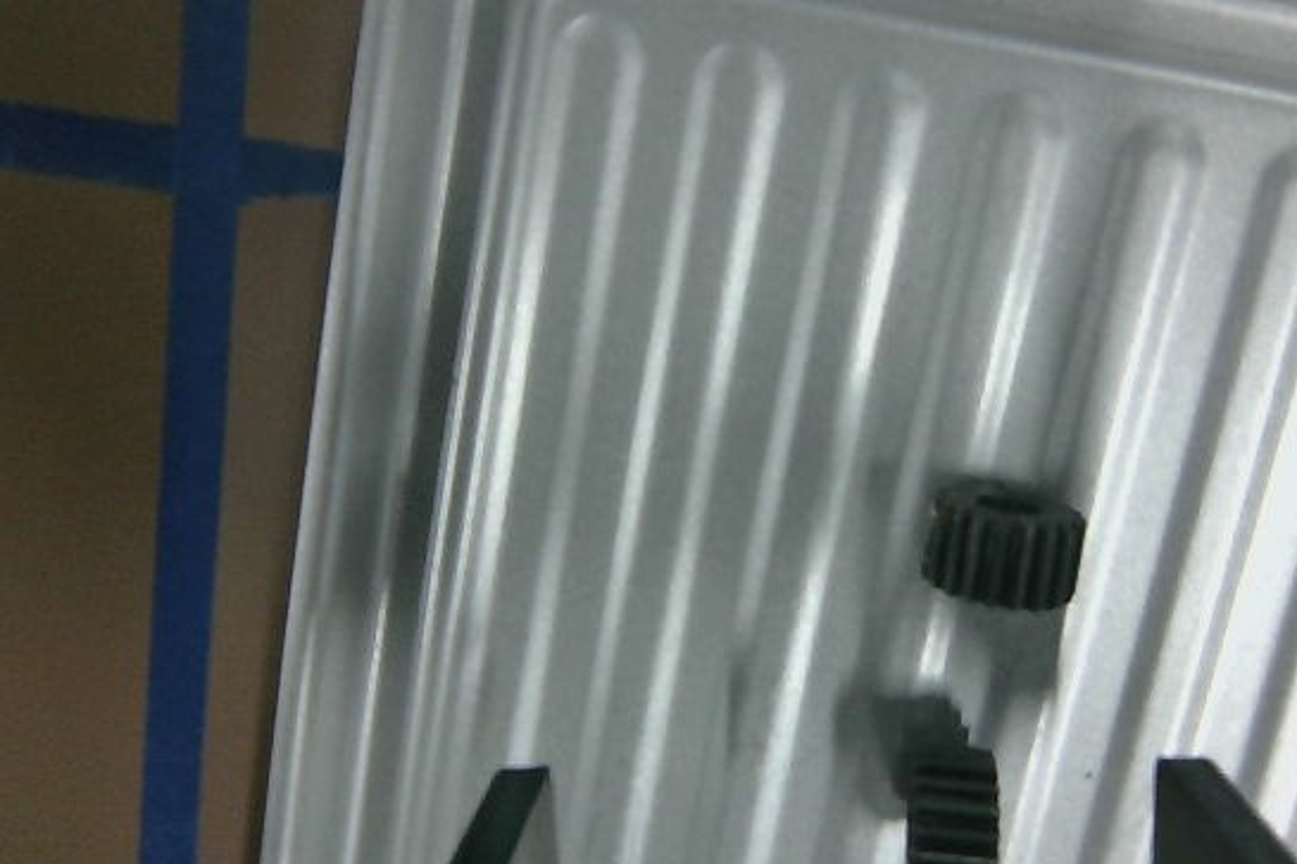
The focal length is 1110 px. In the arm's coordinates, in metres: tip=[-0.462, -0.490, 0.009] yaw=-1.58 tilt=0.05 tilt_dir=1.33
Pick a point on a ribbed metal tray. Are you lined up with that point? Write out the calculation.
Ribbed metal tray: pixel (800, 179)
Going straight down, the gripper lands at: (846, 757)
Gap right in the image ≈ -0.005 m
Gap up in the image ≈ 0.089 m
Image right, in the arm's axes = (cos(yaw), sin(yaw)) = (cos(-1.58), sin(-1.58)) = (-0.009, -1.000)
Image up, in the arm's axes = (-sin(yaw), cos(yaw)) = (1.000, -0.009)
Move = gap right · image right + gap up · image up = -0.005 · (-0.009, -1.000) + 0.089 · (1.000, -0.009) = (0.089, 0.004) m
New position = tip + move = (-0.462, -0.490) + (0.089, 0.004) = (-0.373, -0.486) m
Distance to move = √(0.089² + 0.004²) = 0.089 m
Lined up (within 0.02 m)? 0.089 ≥ 0.02, so no
